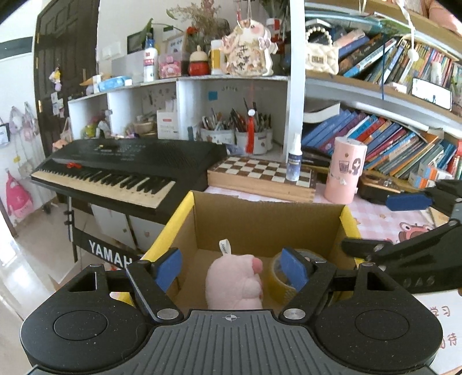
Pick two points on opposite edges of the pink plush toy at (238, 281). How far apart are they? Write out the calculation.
Real span ~ 6.6 cm
Endpoints: (205, 281), (261, 282)
Span in pixels = sqrt((261 - 205)**2 + (282 - 281)**2) = 56 px
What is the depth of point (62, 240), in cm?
138.0
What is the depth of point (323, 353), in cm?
4.2
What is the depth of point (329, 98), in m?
0.712
